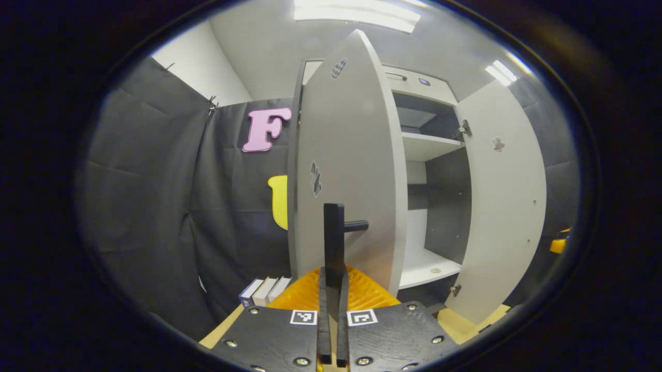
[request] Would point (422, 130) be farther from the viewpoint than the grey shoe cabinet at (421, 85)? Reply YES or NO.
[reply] YES
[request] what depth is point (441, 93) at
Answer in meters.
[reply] 0.349 m
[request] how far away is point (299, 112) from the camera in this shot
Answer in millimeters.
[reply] 338 mm
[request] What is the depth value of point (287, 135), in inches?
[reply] 34.7 in
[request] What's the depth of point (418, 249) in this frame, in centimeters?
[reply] 60.5 cm
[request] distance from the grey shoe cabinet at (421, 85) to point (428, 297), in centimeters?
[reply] 86.7 cm
